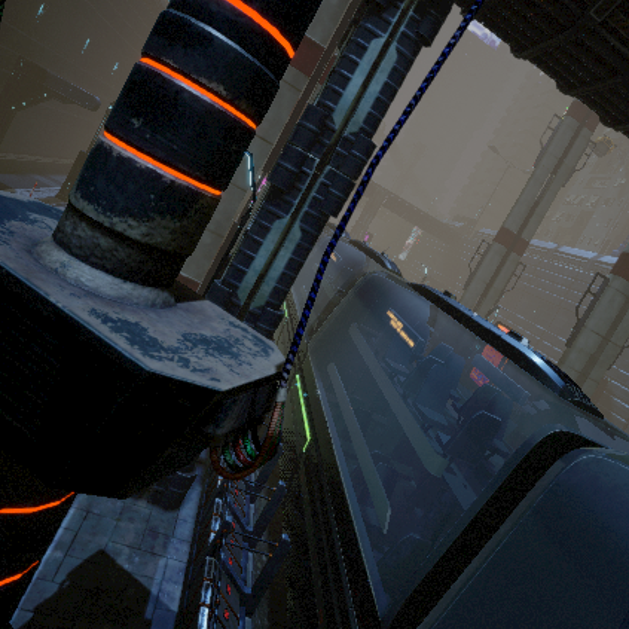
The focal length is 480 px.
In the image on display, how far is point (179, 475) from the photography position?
8.10 meters

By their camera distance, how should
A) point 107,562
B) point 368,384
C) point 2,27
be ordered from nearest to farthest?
point 107,562
point 368,384
point 2,27

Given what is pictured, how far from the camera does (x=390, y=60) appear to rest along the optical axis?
6668 millimetres

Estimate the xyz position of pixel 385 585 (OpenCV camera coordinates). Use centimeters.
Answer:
(103, 368, 678)

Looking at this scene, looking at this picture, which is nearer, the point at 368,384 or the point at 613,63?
the point at 613,63

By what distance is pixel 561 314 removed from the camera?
129 ft

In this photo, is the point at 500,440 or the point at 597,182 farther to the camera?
the point at 597,182

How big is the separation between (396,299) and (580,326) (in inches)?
460

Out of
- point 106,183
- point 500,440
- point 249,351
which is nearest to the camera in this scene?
point 106,183

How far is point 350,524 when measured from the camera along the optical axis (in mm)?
6537

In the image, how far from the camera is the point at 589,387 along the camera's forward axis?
64.9 ft

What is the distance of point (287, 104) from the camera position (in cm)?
1571

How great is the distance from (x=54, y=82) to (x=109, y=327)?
2767 cm

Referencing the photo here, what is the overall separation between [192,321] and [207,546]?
265 inches

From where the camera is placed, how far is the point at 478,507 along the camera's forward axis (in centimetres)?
462

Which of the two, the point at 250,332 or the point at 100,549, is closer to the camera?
the point at 250,332

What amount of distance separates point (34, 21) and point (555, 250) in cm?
4286

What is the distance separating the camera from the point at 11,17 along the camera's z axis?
21.3 meters

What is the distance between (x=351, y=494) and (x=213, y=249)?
11651 mm

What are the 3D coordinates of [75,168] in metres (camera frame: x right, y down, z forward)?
(-10.82, -6.81, 22.99)

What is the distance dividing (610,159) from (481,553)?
7102 centimetres

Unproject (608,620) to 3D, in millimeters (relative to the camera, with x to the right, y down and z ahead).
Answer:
(2897, 2984, 4574)

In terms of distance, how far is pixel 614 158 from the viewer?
2514 inches
